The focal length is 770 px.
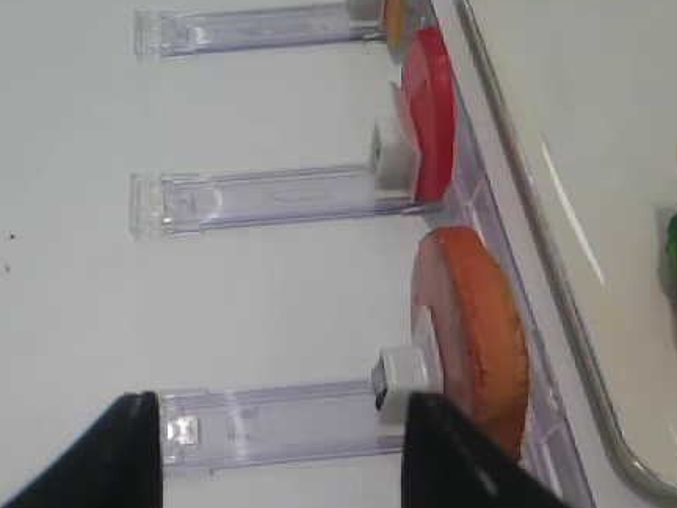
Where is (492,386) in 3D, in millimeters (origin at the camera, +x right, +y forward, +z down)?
(49, 250, 42)

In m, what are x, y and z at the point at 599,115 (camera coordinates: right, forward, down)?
(0.145, 0.443, -0.077)

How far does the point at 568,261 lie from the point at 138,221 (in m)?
0.223

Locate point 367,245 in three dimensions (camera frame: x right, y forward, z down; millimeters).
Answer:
(15, 399, -4)

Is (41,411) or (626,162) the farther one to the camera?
(626,162)

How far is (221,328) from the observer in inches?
14.67

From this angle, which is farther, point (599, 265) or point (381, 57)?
point (381, 57)

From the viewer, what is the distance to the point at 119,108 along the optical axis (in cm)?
46.1

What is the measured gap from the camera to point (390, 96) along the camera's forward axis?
1.522ft

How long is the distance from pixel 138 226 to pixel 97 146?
0.224 ft

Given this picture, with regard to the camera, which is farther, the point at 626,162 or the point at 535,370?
the point at 626,162

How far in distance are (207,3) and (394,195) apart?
0.211m

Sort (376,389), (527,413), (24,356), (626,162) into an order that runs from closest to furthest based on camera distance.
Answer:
1. (527,413)
2. (376,389)
3. (24,356)
4. (626,162)

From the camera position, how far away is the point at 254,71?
1.573 ft

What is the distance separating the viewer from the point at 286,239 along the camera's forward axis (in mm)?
404

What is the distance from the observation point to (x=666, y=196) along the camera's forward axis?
41.0 cm

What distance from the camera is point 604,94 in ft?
1.484

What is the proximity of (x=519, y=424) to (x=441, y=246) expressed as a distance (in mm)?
70

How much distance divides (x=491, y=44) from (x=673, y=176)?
0.136m

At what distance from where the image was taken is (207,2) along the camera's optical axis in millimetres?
518

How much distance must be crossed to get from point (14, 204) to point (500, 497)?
390mm

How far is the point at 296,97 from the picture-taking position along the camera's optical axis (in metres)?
0.466

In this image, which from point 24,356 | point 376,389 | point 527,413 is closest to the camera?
point 527,413
